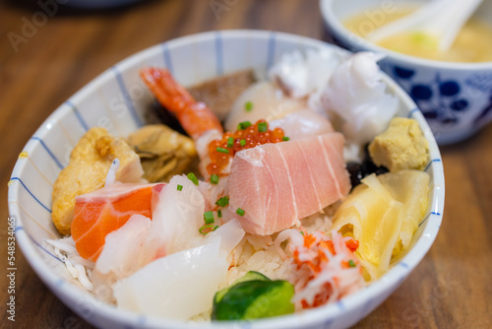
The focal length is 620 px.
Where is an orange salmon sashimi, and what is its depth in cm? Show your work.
Pixel: (107, 214)
Edges: (74, 240), (163, 184)
Size in pixels = sqrt((163 - 74)^2 + (240 - 184)^2) = 105 px
Actual size ≈ 3.8 cm
Depth = focal length * actual size / size in pixels = 620 * 3.8 / 105 = 22.4 cm
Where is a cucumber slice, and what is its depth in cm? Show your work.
Pixel: (255, 300)
Edges: (213, 309), (293, 293)
Size in pixels = sqrt((293 - 213)^2 + (309 - 293)^2) = 82 px
Actual size ≈ 2.6 cm
Depth = focal length * actual size / size in pixels = 620 * 2.6 / 82 = 19.7 cm
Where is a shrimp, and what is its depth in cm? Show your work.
Pixel: (207, 125)
Edges: (140, 74), (242, 149)
Size in pixels = sqrt((242 - 140)^2 + (149 - 74)^2) = 127 px
Actual size ≈ 5.6 cm
Depth = focal length * actual size / size in pixels = 620 * 5.6 / 127 = 27.3 cm
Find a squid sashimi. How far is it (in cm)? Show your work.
Pixel: (181, 277)
Edges: (127, 308), (243, 235)
Size in pixels = sqrt((243 - 127)^2 + (308 - 235)^2) = 137 px
Actual size ≈ 4.6 cm
Depth = focal length * actual size / size in pixels = 620 * 4.6 / 137 = 20.8 cm
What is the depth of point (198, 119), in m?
0.280
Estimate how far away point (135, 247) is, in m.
0.218
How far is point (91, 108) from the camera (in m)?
0.273
